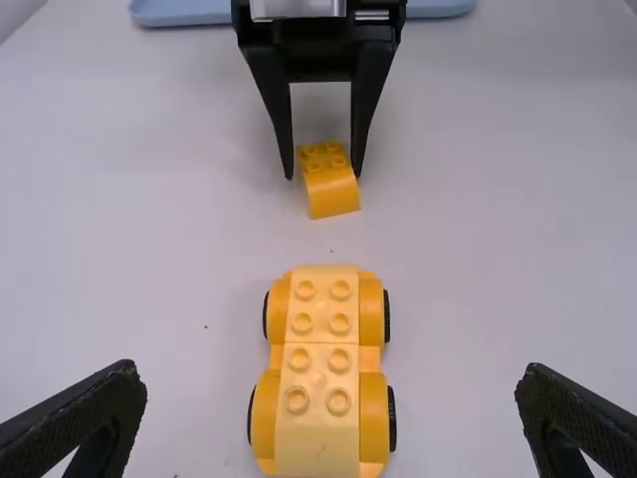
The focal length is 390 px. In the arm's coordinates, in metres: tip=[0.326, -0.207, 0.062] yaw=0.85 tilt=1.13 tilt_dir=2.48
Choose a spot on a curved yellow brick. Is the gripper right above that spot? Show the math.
Curved yellow brick: pixel (374, 412)
Spot straight below the gripper: (351, 437)
Gap right in the image ~ 0.009 m
Gap up in the image ~ 0.009 m
Image right, in the arm's axes = (cos(yaw), sin(yaw)) = (cos(0.85), sin(0.85)) = (0.660, 0.751)
Image up, in the arm's axes = (-sin(yaw), cos(yaw)) = (-0.751, 0.660)
Move = gap right * image right + gap up * image up = 0.009 * (0.660, 0.751) + 0.009 * (-0.751, 0.660) = (-0.001, 0.013) m
New position = tip + move = (0.326, -0.207) + (-0.001, 0.013) = (0.325, -0.194) m
Length of the move = sqrt((-0.001)**2 + 0.013**2) = 0.013 m
Lined up (within 0.02 m)? 0.013 < 0.02, so yes
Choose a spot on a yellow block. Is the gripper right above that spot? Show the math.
Yellow block: pixel (328, 173)
Spot straight below the gripper: (351, 437)
Gap right in the image ~ -0.008 m
Gap up in the image ~ 0.154 m
Image right, in the arm's axes = (cos(yaw), sin(yaw)) = (cos(0.85), sin(0.85)) = (0.660, 0.751)
Image up, in the arm's axes = (-sin(yaw), cos(yaw)) = (-0.751, 0.660)
Move = gap right * image right + gap up * image up = -0.008 * (0.660, 0.751) + 0.154 * (-0.751, 0.660) = (-0.121, 0.096) m
New position = tip + move = (0.326, -0.207) + (-0.121, 0.096) = (0.205, -0.111) m
Length of the move = sqrt((-0.121)**2 + 0.096**2) = 0.154 m
Lined up (within 0.02 m)? 0.154 >= 0.02, so no
